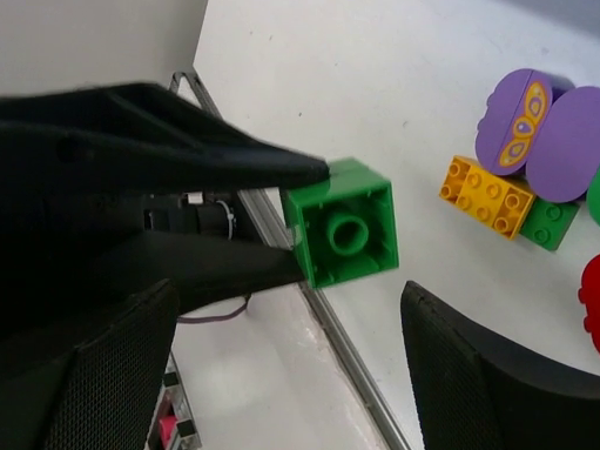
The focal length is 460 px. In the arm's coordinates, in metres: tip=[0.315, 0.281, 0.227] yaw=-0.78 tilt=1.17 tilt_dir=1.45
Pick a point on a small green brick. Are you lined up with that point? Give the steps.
Small green brick: pixel (548, 220)
Where the gripper would land, going straight down: (318, 286)
Error right in the picture ~ -0.024 m, after correcting for the viewing angle (in raw pixels, the point is right of the landing spot)
Error up in the picture ~ 0.019 m
Picture right, in the arm's axes = (cos(yaw), sin(yaw)) = (cos(-0.78), sin(-0.78)) = (0.711, -0.703)
Picture up, in the arm's axes = (-sin(yaw), cos(yaw)) = (0.703, 0.711)
Move = error right * picture right + error up * picture up = -0.024 * (0.711, -0.703) + 0.019 * (0.703, 0.711) = (-0.004, 0.030) m
Goal = tip + move = (0.315, 0.281) + (-0.004, 0.030) = (0.311, 0.311) m
Length of the move = sqrt((-0.004)**2 + 0.030**2) = 0.030 m
Lined up (within 0.02 m)? 0.030 >= 0.02, so no
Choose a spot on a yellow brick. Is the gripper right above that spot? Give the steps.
Yellow brick: pixel (499, 202)
Where the gripper would land, going straight down: (318, 286)
Error right in the picture ~ -0.046 m, after correcting for the viewing angle (in raw pixels, the point is right of the landing spot)
Error up in the picture ~ 0.029 m
Picture right, in the arm's axes = (cos(yaw), sin(yaw)) = (cos(-0.78), sin(-0.78)) = (0.711, -0.703)
Picture up, in the arm's axes = (-sin(yaw), cos(yaw)) = (0.703, 0.711)
Move = error right * picture right + error up * picture up = -0.046 * (0.711, -0.703) + 0.029 * (0.703, 0.711) = (-0.012, 0.053) m
Goal = tip + move = (0.315, 0.281) + (-0.012, 0.053) = (0.303, 0.334) m
Length of the move = sqrt((-0.012)**2 + 0.053**2) = 0.054 m
Lined up (within 0.02 m)? 0.054 >= 0.02, so no
